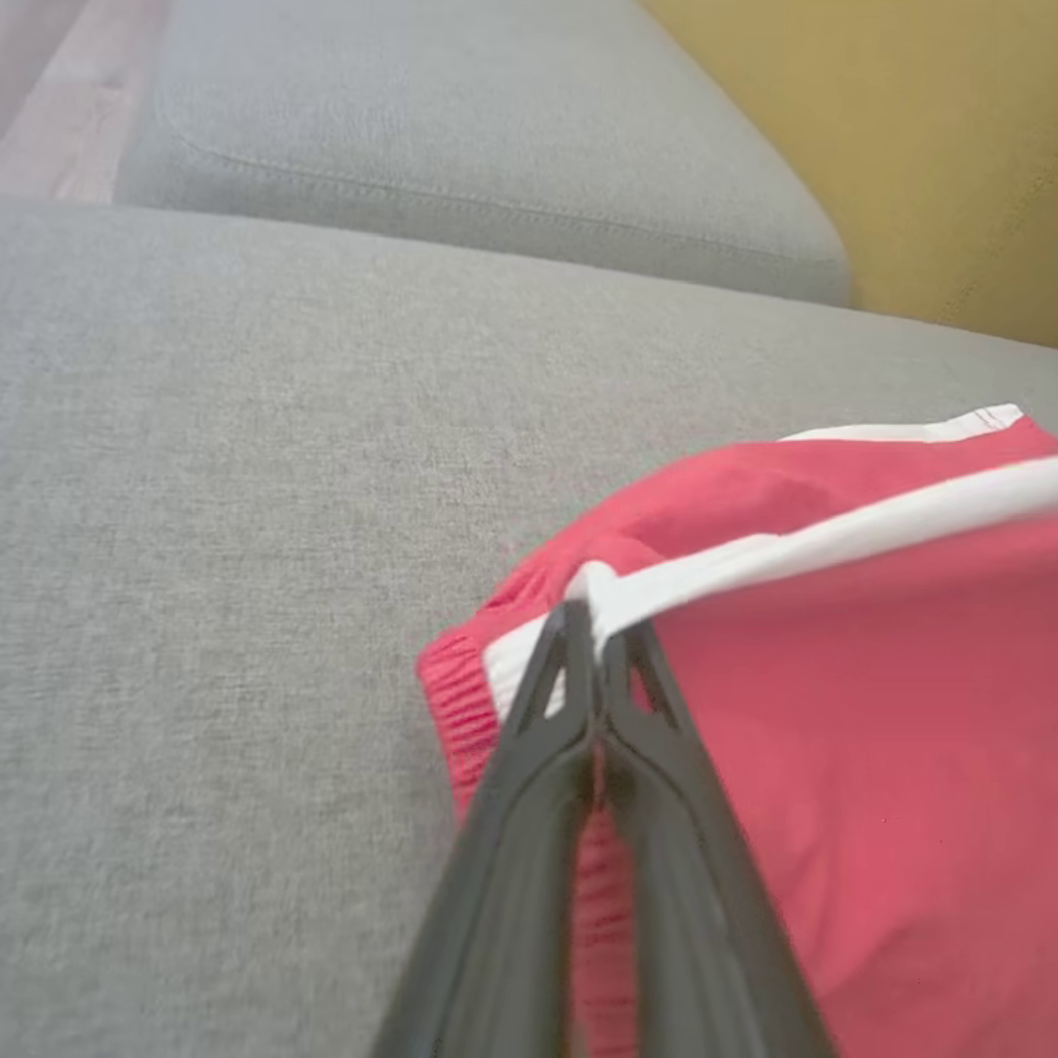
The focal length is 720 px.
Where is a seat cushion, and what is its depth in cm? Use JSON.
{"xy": [512, 127], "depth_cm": 50.6}
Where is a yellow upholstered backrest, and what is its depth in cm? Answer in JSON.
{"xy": [1054, 152], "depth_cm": 51.8}
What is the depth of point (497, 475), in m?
0.234
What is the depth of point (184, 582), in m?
0.179
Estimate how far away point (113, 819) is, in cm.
14.3
